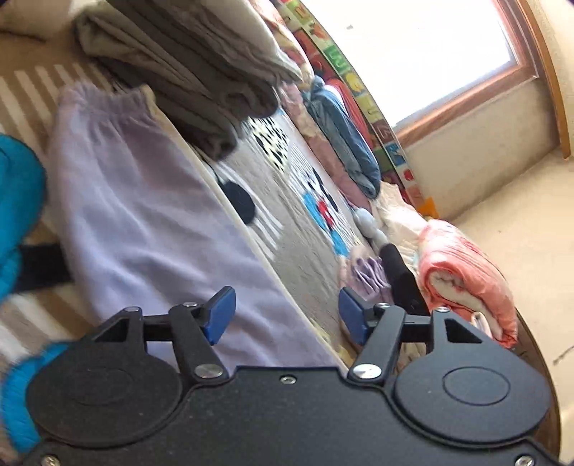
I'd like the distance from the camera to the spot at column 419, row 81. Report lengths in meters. About 1.395 m.
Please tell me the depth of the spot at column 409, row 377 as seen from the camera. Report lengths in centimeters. About 5.4 cm.
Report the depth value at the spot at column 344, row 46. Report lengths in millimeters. About 1292 mm.
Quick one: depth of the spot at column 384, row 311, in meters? About 0.096 m.
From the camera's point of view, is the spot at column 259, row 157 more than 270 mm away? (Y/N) Y.
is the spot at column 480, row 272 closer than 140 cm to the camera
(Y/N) Y.
